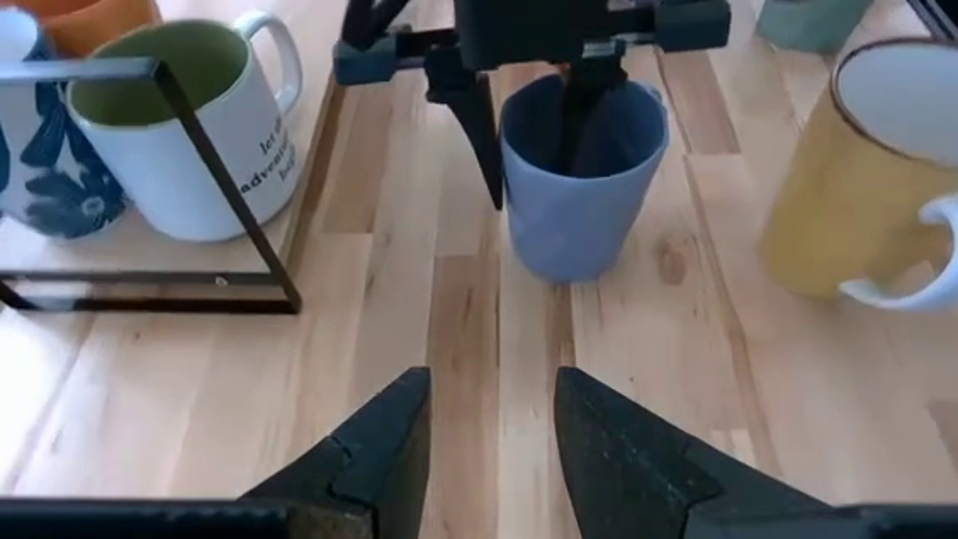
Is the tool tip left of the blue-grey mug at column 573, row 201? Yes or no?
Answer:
yes
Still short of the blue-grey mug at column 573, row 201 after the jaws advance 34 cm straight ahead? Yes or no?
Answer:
no
